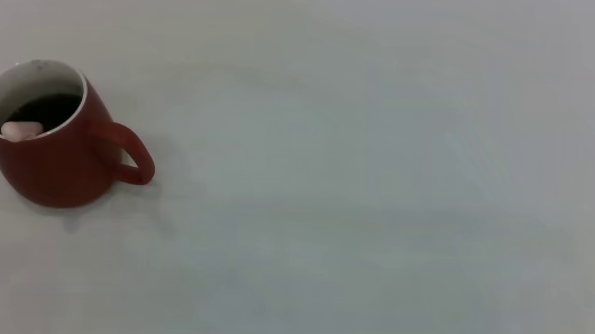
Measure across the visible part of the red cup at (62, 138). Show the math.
Actual size ≈ 10.2 cm
Opposite edges: (10, 184), (103, 103)
Size in pixels = sqrt((103 - 10)^2 + (184 - 103)^2) = 123 px
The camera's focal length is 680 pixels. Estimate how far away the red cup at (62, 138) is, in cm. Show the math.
Distance from the camera = focal length * actual size / size in pixels = 680 * 10.2 / 123 = 56.4 cm
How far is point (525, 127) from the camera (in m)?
0.612
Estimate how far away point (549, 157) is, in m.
0.596
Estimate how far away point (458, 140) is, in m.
0.605
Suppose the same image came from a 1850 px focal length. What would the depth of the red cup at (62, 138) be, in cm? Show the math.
Distance from the camera = focal length * actual size / size in pixels = 1850 * 10.2 / 123 = 153.4 cm
